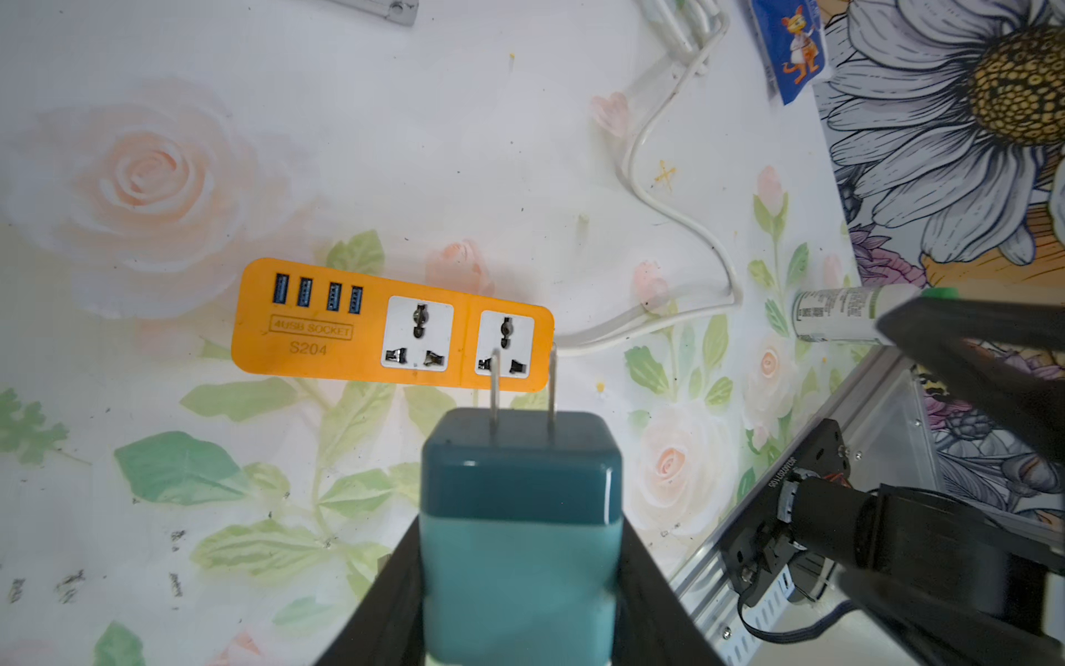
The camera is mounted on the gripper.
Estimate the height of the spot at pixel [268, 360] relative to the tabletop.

0.031 meters

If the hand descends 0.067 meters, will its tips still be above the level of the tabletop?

yes

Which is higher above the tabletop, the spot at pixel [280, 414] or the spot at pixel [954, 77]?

the spot at pixel [954, 77]

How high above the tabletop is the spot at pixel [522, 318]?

0.032 meters

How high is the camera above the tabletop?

0.233 meters

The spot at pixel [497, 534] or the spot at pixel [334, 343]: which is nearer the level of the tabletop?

the spot at pixel [334, 343]

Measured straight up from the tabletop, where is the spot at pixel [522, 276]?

0.000 meters

